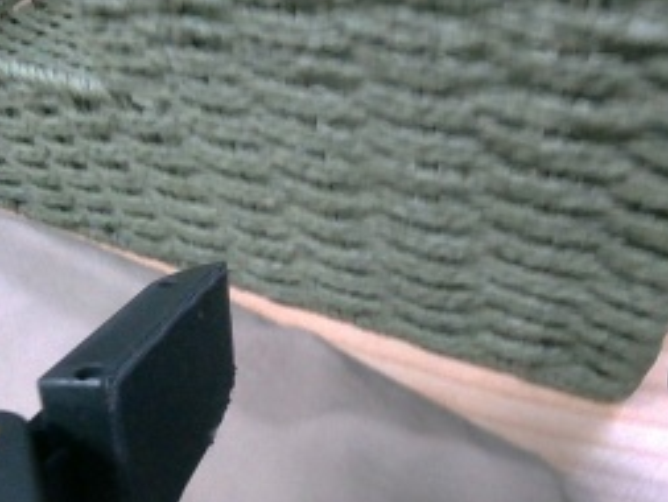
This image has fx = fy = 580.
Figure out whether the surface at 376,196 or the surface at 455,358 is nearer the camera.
The surface at 376,196

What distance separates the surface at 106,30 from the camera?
14.3 centimetres

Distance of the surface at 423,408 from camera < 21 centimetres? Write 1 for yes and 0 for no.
1

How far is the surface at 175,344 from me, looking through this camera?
8.0 centimetres

